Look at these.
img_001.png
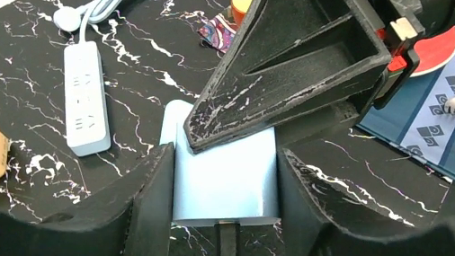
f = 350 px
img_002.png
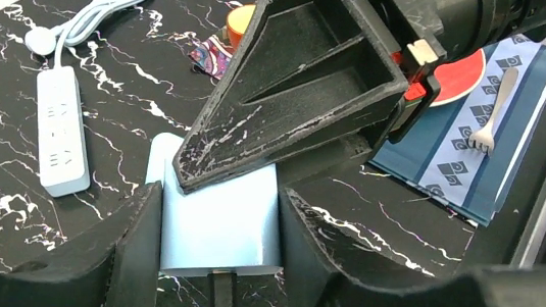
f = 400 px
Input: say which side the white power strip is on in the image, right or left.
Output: left
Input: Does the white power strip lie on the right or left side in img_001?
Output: left
